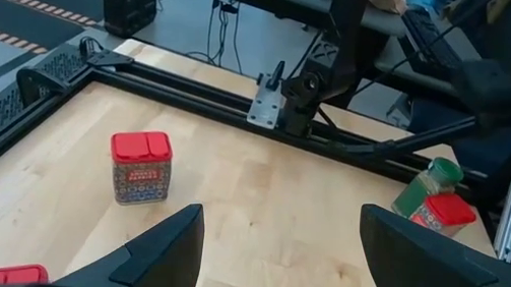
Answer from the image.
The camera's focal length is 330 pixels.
tcp to the jar at column 435, row 178 along the approach axis, how far -> Estimated 32.7 centimetres.
Identify whether the jar at column 435, row 178 is left or right of the gripper in the image. -> Pretty sure it's right.
